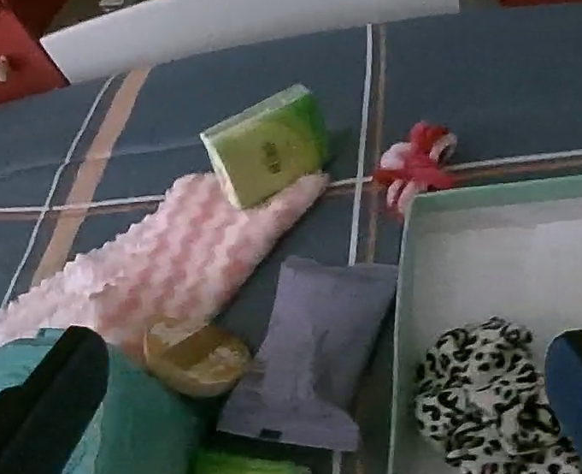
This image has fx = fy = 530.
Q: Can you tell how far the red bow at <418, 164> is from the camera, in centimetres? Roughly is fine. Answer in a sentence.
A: From where the picture was taken, the red bow at <418, 164> is about 25 centimetres away.
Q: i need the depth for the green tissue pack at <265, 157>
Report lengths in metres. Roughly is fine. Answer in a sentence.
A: From the lens, the green tissue pack at <265, 157> is about 0.28 metres away.
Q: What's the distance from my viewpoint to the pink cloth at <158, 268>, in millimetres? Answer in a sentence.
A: In this image, the depth of the pink cloth at <158, 268> is roughly 287 millimetres.
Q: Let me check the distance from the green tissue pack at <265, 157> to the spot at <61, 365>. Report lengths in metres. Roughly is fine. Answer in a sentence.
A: The Euclidean distance from the green tissue pack at <265, 157> to the spot at <61, 365> measures 0.20 metres.
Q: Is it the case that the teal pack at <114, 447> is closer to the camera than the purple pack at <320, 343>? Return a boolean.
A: True
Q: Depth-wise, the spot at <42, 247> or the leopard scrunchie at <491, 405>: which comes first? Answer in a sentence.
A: Comparing the spot at <42, 247> with the leopard scrunchie at <491, 405>, the nearer to the camera is the leopard scrunchie at <491, 405>.
